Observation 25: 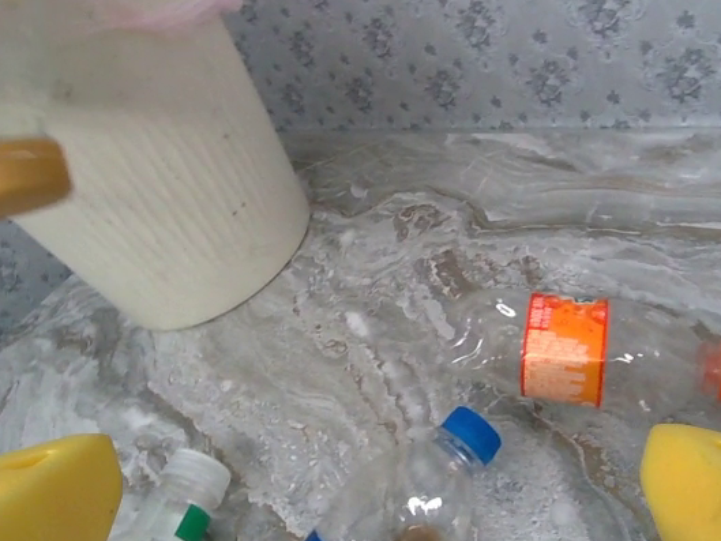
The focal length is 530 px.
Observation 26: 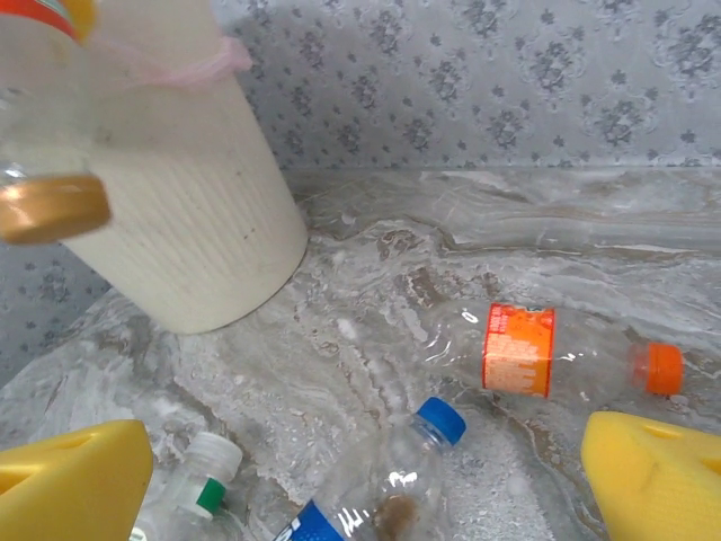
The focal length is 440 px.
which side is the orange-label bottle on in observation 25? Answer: right
